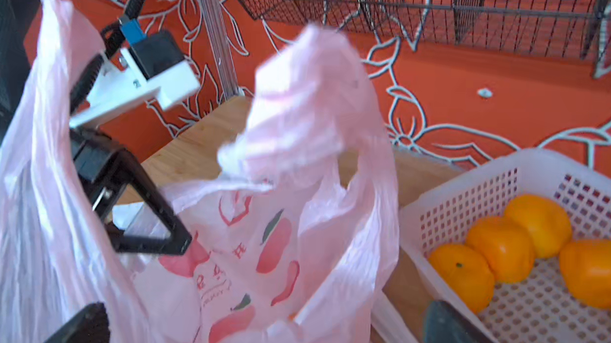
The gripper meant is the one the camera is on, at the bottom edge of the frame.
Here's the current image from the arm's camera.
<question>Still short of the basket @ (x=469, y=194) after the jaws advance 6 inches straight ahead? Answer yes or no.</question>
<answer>Yes.</answer>
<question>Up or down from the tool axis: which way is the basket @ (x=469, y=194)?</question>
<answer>Down.</answer>
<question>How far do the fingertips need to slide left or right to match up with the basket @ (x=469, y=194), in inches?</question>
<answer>Right by 10.6 inches.</answer>
